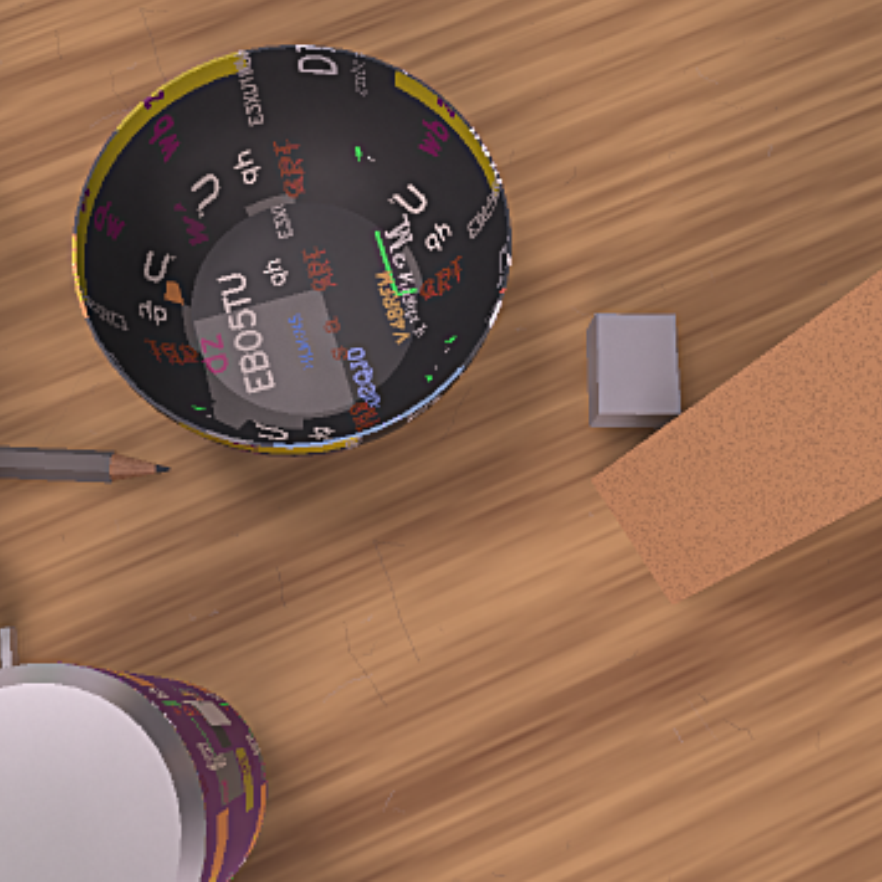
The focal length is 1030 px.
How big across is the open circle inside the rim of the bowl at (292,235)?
12.5cm
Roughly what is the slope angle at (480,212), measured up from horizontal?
74°
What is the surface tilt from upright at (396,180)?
35°
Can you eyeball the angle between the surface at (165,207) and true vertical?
32°
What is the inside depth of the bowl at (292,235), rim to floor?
5.3cm
